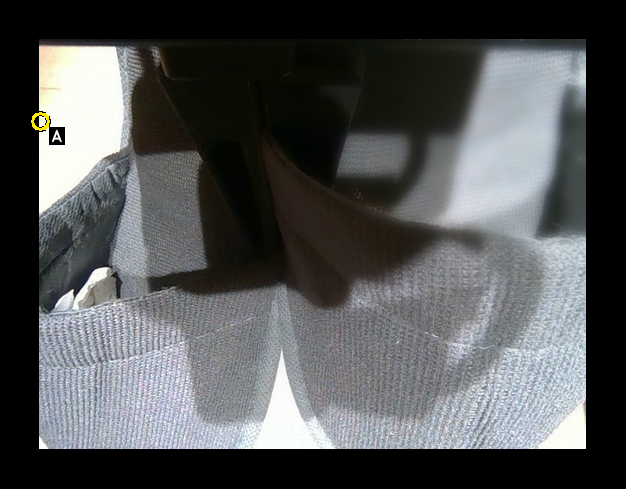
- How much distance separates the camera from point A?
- 469mm
